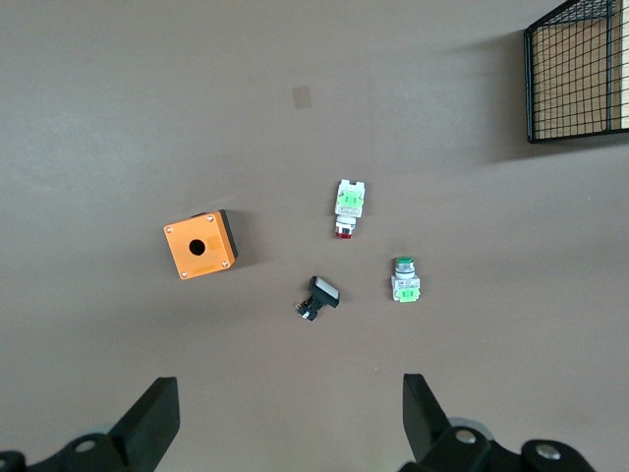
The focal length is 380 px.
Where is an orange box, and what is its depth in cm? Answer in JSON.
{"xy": [200, 240], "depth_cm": 51.4}
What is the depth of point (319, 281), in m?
0.569
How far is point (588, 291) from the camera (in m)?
0.598
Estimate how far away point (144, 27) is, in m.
0.513
